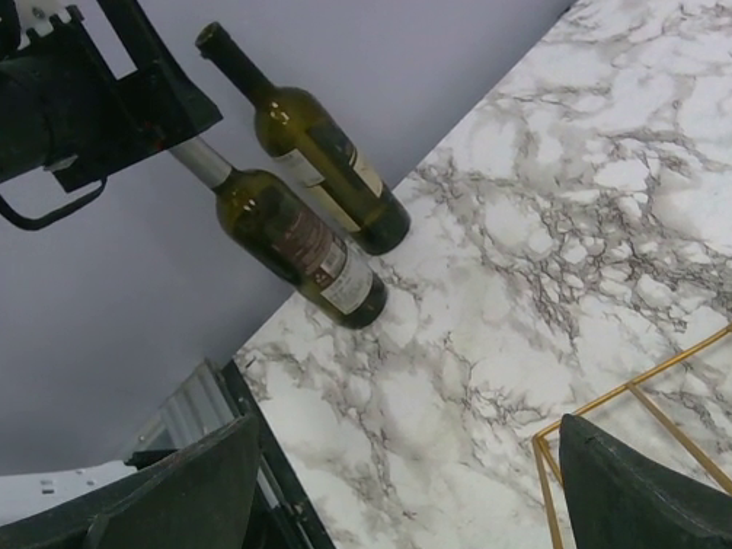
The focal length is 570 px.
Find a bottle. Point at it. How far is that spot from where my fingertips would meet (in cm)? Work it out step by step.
Where the fingertips would meet: pixel (406, 428), depth ~ 14.9 cm
Bottle: pixel (297, 131), depth ~ 55.5 cm
Forward = object depth - fingertip depth = 55.5 - 14.9 = 40.6 cm
Right of the fingertips ~ -12.3 cm
Down from the fingertips ~ -23.6 cm
Distance = sqrt(forward**2 + right**2 + down**2) = sqrt(40.6**2 + (-12.3)**2 + (-23.6)**2) = 48.5 cm
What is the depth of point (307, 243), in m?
0.55
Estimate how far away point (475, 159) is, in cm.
69.5
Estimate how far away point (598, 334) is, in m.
0.50
